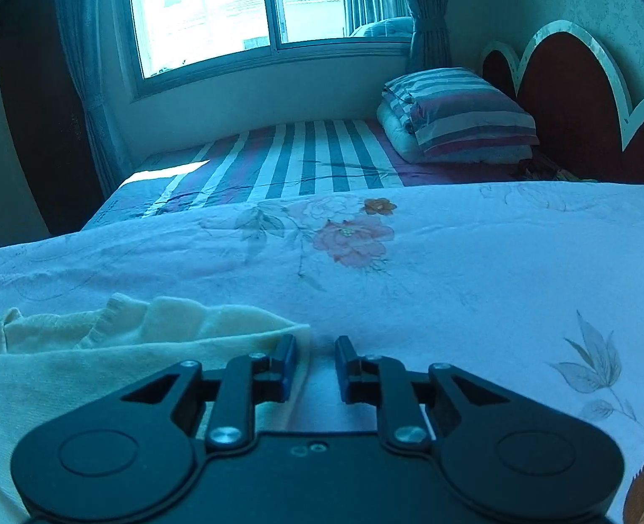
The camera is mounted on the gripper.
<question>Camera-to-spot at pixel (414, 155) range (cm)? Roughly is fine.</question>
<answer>around 103 cm</answer>
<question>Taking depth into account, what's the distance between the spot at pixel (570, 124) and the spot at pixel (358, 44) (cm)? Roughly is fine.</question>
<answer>around 112 cm</answer>
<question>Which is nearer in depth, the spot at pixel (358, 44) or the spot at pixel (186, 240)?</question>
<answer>the spot at pixel (186, 240)</answer>
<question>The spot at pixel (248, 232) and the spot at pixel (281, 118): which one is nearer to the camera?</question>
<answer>the spot at pixel (248, 232)</answer>
